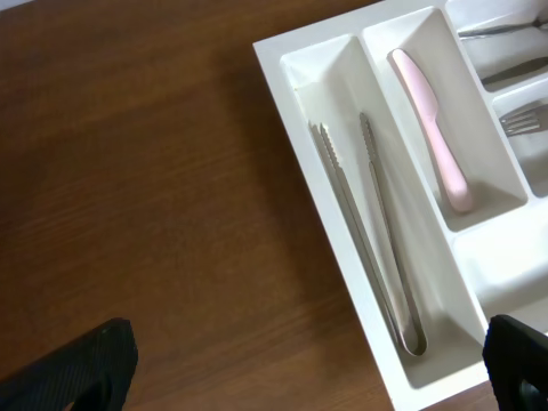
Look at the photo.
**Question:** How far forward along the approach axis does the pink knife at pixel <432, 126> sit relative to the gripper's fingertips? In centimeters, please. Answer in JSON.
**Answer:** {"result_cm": 29.4}

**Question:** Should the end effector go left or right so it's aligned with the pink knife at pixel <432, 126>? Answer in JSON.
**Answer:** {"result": "right"}

